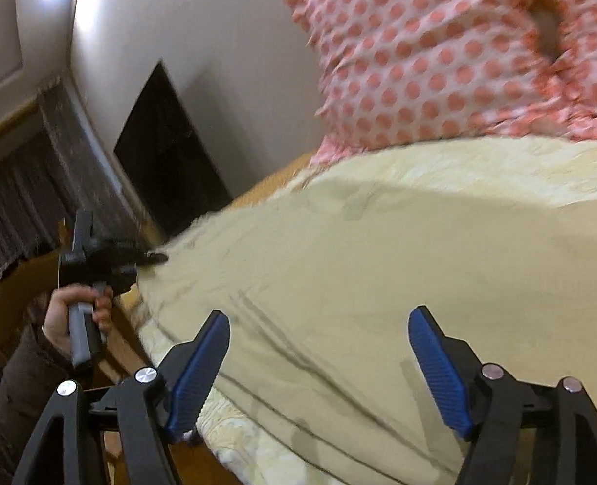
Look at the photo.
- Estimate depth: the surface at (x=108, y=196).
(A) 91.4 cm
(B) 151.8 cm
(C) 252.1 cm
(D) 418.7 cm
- C
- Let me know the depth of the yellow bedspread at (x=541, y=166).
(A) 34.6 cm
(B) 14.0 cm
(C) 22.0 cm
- C
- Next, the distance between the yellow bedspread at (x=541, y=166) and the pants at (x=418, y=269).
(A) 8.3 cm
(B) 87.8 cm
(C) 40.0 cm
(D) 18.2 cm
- D
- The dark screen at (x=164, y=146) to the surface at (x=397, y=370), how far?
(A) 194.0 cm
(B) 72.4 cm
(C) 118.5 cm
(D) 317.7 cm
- C
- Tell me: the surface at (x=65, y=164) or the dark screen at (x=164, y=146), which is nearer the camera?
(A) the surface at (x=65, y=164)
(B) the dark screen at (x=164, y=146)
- B
